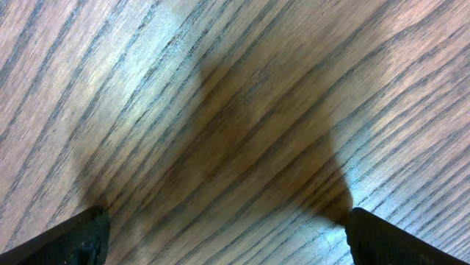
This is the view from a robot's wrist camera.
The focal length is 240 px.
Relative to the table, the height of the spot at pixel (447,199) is 0.0 centimeters.
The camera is 8.4 centimeters above the table.
